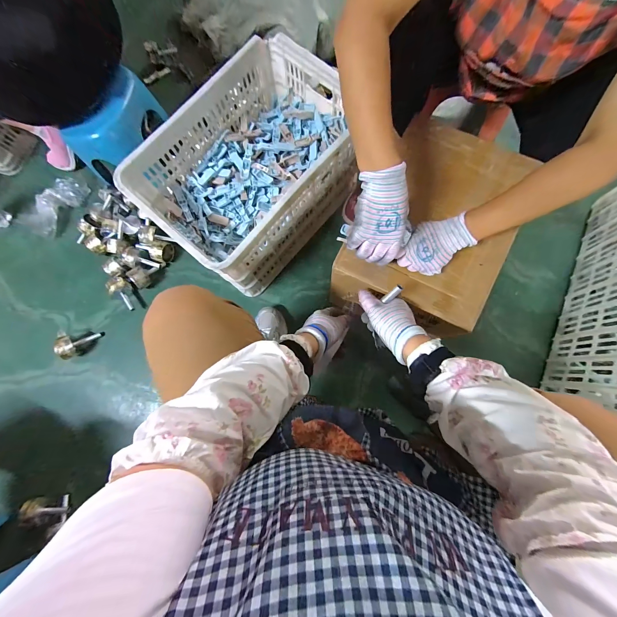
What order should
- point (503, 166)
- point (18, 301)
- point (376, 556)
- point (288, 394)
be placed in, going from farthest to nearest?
point (18, 301)
point (503, 166)
point (288, 394)
point (376, 556)

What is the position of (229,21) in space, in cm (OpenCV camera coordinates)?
(-25.8, -93.0, 86.6)

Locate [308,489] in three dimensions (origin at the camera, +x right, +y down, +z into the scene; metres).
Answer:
(0.000, 0.135, 0.199)

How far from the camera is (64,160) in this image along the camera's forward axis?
92.3 cm

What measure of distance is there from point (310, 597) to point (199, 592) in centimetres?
6.4

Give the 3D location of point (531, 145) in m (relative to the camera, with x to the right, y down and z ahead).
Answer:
(0.602, -0.440, 0.722)

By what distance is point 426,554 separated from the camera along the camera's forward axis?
0.183 meters

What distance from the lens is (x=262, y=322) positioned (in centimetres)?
79.0

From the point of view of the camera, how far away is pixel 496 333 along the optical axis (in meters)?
0.863

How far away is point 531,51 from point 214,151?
0.705 m

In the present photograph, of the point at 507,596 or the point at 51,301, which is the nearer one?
the point at 507,596

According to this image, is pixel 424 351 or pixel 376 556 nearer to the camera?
pixel 376 556

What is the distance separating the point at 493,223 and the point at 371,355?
1.485ft

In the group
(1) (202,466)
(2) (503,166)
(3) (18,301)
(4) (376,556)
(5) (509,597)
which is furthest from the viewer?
(3) (18,301)

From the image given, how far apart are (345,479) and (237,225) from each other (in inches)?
26.96

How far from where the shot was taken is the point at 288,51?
0.683 meters

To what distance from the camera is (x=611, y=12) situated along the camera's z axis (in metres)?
0.336

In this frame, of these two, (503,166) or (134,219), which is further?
(134,219)

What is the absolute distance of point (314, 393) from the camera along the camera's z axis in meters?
0.812

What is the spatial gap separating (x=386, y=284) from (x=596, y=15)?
1.410 ft

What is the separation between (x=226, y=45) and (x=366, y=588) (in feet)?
4.227

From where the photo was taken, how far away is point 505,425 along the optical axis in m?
0.291

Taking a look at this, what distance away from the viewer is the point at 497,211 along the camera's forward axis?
456mm
